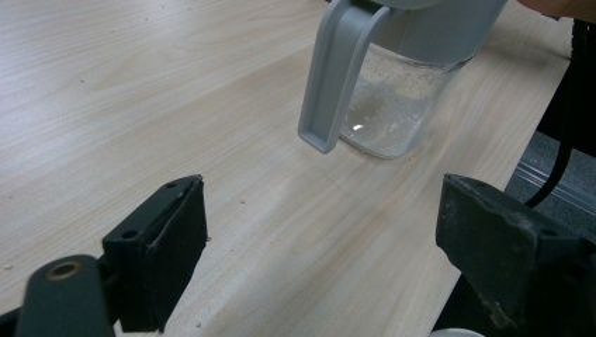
Operator: the depth at the lid at (338, 77), in centimeters?
Robot: 13.5 centimeters
Operator: the depth at the spot at pixel (457, 131), in centimeters?
Robot: 22.2 centimeters
Operator: the depth at the jar at (401, 98), in centimeters?
Robot: 15.9 centimeters
Operator: the depth at the spot at pixel (315, 77), in centimeters?
Robot: 14.0 centimeters
Operator: the depth at the spot at pixel (245, 193), in centimeters?
Robot: 16.5 centimeters
